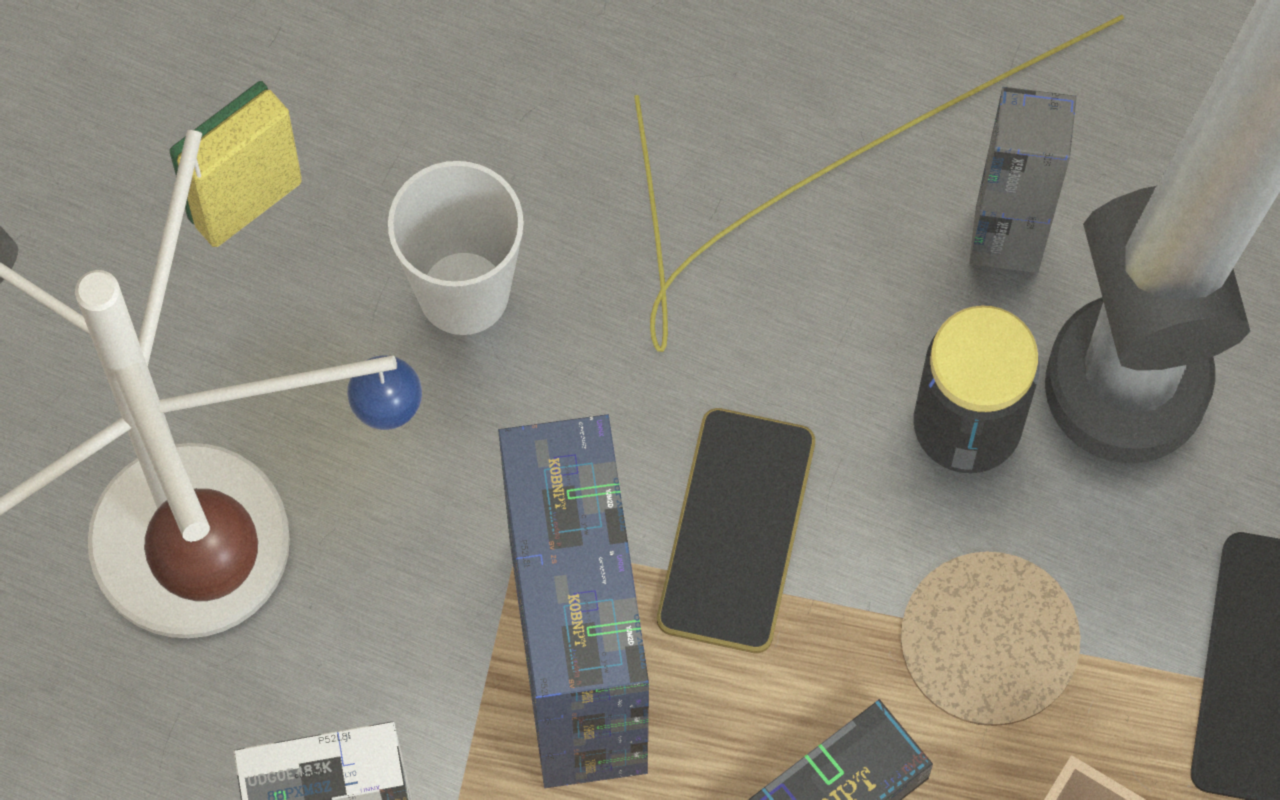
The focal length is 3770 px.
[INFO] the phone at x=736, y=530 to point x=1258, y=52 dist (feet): 1.8
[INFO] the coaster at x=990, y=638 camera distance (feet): 7.2
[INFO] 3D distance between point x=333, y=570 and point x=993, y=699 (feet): 1.3
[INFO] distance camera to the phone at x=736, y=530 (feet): 7.3
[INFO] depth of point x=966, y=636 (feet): 7.2
